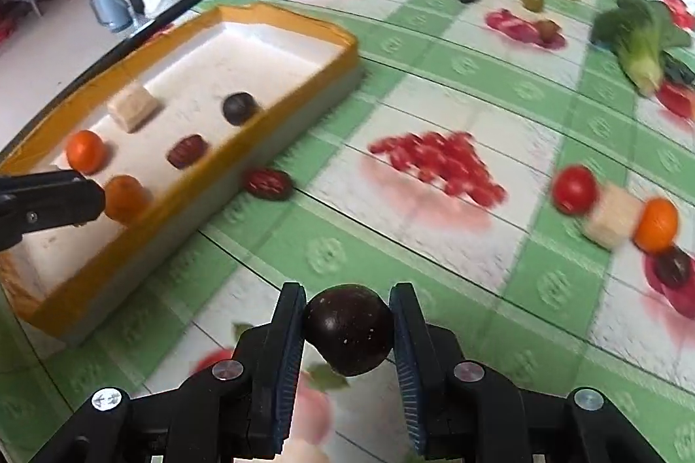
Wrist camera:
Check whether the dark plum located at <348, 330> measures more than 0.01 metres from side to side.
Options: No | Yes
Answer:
Yes
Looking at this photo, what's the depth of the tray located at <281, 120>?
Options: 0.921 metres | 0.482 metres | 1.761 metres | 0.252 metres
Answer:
0.252 metres
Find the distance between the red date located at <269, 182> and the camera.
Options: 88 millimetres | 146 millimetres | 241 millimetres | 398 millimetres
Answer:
241 millimetres
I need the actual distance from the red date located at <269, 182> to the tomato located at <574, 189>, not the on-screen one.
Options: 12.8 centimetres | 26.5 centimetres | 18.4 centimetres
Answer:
18.4 centimetres
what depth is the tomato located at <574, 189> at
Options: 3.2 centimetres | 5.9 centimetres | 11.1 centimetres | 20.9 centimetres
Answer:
20.9 centimetres
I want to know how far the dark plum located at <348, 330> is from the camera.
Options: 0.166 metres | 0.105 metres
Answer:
0.105 metres
